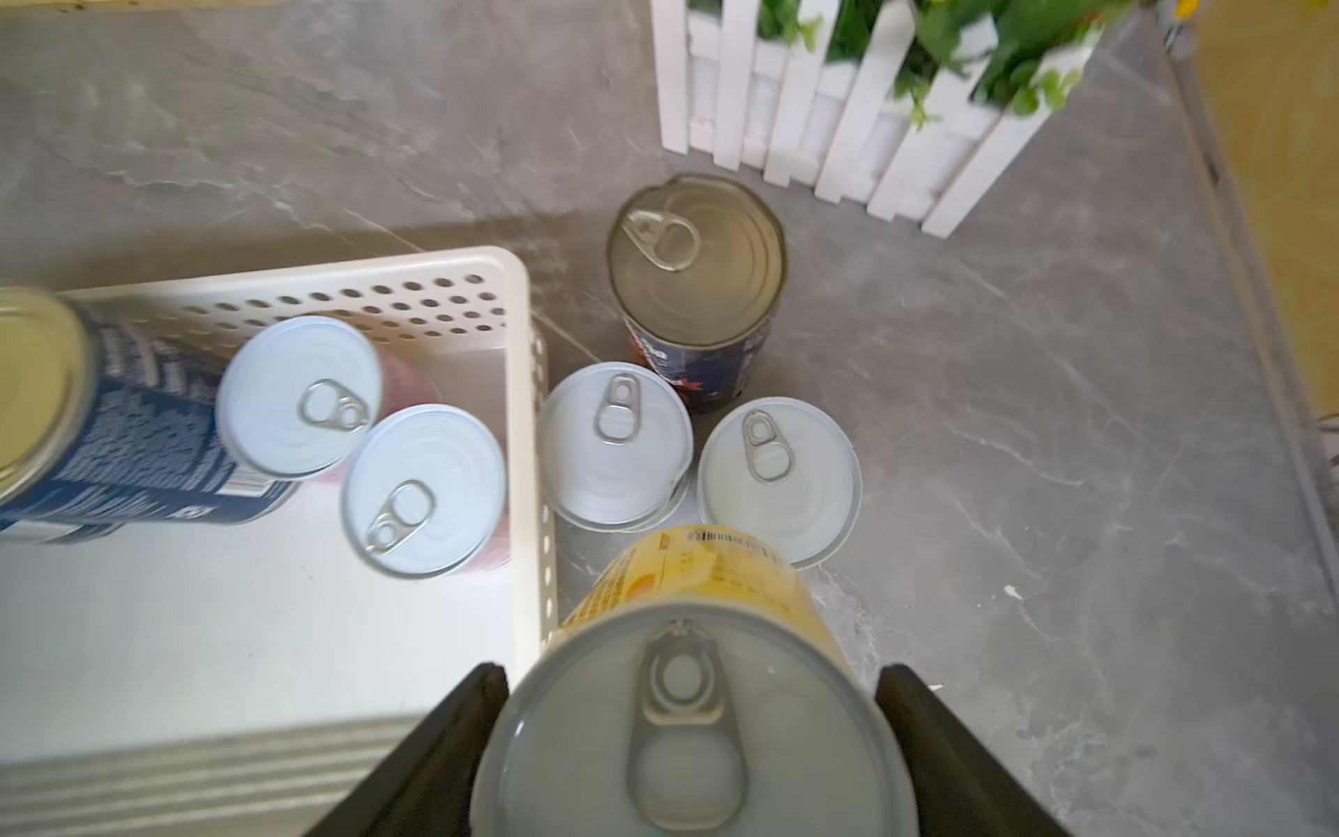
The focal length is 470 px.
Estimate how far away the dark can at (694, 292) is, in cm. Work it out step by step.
Physical size ≈ 6.8 cm
Edges: (625, 319), (786, 258)
Apparent size = √((786 − 625)² + (319 − 258)²) = 172 px
Depth = focal length × physical size / apparent size = 470 × 6.8 / 172 = 18.6 cm
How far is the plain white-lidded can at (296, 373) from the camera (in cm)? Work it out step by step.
Physical size ≈ 7.3 cm
Edges: (262, 331), (355, 448)
Apparent size = √((355 − 262)² + (448 − 331)²) = 149 px
Depth = focal length × physical size / apparent size = 470 × 7.3 / 149 = 23.0 cm
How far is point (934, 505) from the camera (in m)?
0.276
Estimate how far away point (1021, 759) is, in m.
0.249
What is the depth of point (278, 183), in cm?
31.8
